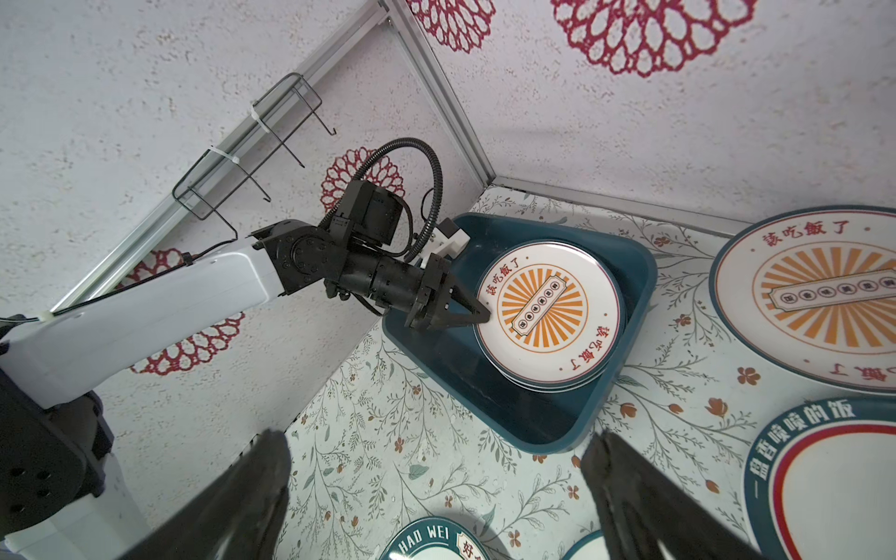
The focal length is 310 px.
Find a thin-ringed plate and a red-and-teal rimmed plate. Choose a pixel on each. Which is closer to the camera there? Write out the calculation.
Thin-ringed plate: pixel (549, 290), depth ≈ 41.5 cm
Red-and-teal rimmed plate: pixel (804, 273), depth ≈ 30.9 cm
Comparison: 30.9 < 41.5
Closer to the camera: red-and-teal rimmed plate
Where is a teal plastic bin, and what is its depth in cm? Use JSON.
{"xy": [542, 423], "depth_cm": 36.4}
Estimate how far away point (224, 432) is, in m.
0.620
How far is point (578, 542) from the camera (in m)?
0.280
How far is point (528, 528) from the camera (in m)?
0.321
